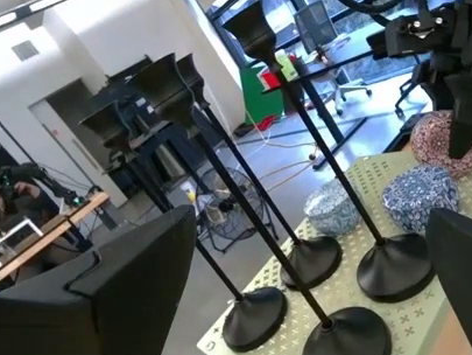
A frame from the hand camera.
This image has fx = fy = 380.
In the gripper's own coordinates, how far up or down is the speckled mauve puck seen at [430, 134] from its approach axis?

Down by 4.9cm

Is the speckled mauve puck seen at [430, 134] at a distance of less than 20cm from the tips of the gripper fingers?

No

